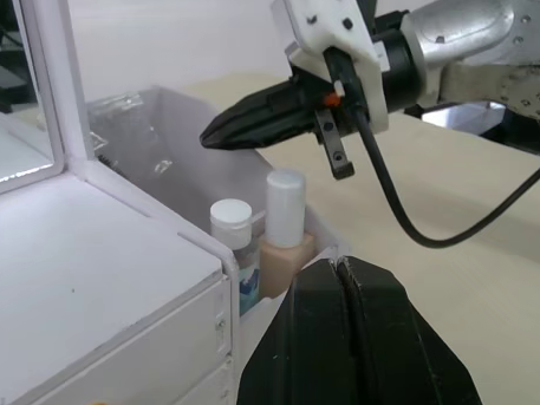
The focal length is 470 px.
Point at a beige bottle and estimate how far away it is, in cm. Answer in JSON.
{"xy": [287, 248], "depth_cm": 29.8}
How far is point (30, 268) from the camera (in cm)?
20.2
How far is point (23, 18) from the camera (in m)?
0.231
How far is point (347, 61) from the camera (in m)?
0.243
